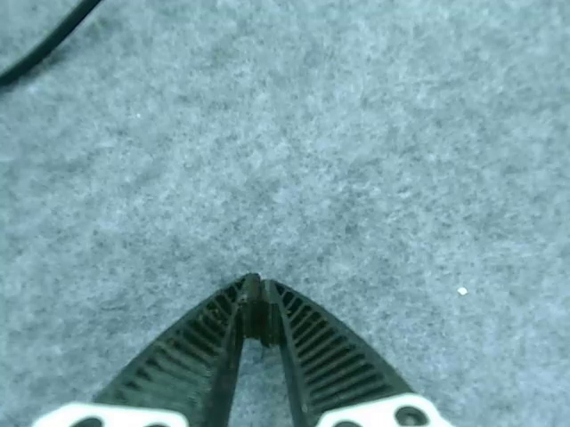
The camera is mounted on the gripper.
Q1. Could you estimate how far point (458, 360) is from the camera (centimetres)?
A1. Approx. 12.2cm.

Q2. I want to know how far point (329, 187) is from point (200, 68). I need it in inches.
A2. Approx. 2.3in.

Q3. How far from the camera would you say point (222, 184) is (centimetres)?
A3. Approx. 12.6cm.

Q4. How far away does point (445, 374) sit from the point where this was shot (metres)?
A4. Approx. 0.122m.

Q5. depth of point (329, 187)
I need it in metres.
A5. Approx. 0.123m.

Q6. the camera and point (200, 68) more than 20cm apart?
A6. No.

